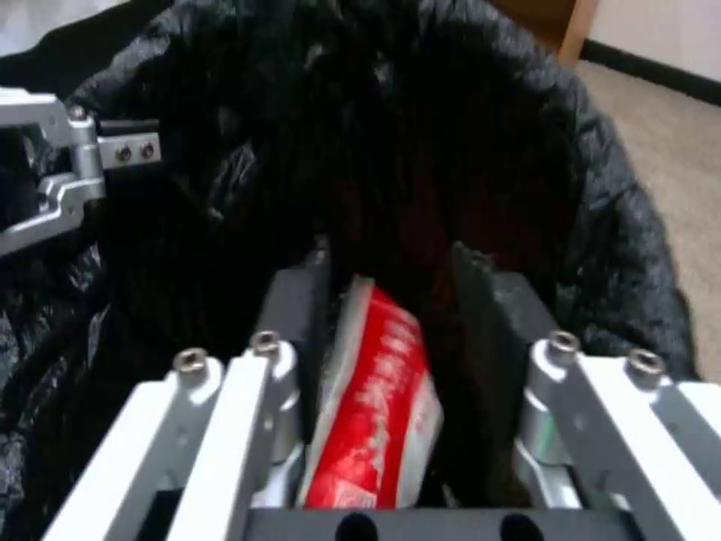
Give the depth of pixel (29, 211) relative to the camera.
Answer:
14.0 cm
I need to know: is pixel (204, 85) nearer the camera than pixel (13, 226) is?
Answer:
no
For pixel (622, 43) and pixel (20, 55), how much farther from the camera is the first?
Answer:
69.7 cm
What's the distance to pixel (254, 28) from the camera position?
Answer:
18.6 cm
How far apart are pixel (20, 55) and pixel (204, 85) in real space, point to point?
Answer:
44.1 cm
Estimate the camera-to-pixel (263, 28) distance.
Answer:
18.7 cm
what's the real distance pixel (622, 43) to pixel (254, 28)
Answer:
137.1 cm
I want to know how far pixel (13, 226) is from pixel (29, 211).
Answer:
0.7 cm
